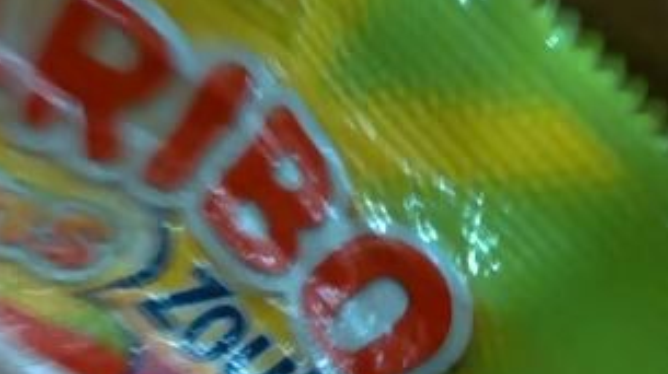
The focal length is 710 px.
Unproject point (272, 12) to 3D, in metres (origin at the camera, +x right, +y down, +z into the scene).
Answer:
(-0.008, -0.023, 0.097)

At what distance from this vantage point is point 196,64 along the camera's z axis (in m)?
0.10

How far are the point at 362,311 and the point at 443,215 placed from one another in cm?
2.2

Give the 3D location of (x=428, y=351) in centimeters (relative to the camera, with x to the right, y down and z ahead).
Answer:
(1.4, 2.4, 10.3)

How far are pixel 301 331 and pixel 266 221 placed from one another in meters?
0.02

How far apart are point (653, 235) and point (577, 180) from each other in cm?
1.1

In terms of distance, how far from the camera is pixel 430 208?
94 millimetres

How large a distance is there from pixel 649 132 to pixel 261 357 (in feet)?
0.24

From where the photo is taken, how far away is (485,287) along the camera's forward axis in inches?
3.73

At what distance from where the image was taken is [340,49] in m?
0.09

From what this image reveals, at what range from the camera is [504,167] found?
0.287ft

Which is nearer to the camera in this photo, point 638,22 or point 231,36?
point 638,22

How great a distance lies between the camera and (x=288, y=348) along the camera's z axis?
11.8 cm

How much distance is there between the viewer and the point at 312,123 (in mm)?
99

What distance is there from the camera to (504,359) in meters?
0.10

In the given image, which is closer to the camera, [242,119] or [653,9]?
[653,9]

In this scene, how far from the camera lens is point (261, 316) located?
0.388 feet

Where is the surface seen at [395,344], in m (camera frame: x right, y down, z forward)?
(0.009, 0.024, 0.105)
